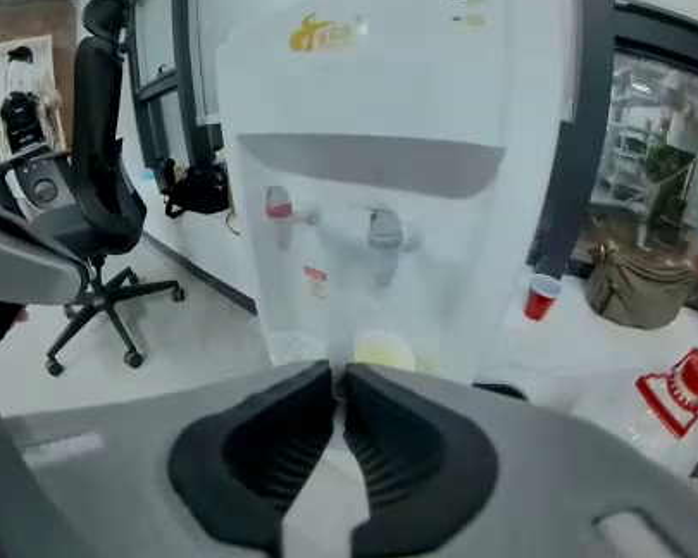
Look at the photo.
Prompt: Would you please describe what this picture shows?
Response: A gripper with black fingers is in front of a white water dispenser with two taps, with an office chair to the left and a red cup and a bag to the right.

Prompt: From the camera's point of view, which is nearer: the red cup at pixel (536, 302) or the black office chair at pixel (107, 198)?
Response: That would be the red cup.

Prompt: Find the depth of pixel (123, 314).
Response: Its depth is about 101.5 cm.

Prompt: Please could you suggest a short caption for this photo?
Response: Gripper facing a white water dispenser

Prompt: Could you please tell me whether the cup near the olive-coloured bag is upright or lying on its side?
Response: Upright

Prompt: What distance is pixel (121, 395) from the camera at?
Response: I'd estimate 71.5 cm.

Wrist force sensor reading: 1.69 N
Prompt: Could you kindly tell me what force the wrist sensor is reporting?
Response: 1.69 N

